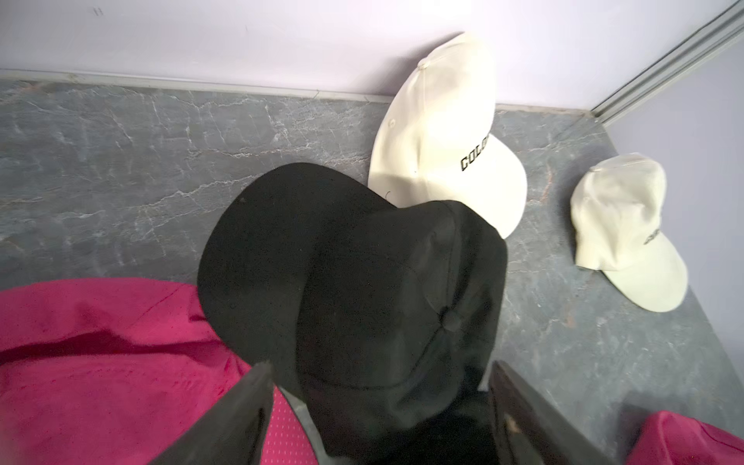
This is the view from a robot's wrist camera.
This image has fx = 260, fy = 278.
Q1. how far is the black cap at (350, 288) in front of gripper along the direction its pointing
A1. Looks like 8.0 cm.

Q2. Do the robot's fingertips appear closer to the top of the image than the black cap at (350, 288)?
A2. No.

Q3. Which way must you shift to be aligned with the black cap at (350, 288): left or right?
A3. Should be left.

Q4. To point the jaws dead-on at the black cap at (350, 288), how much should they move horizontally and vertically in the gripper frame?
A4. It's 1.7 cm left and 2.6 cm down in the gripper's frame.

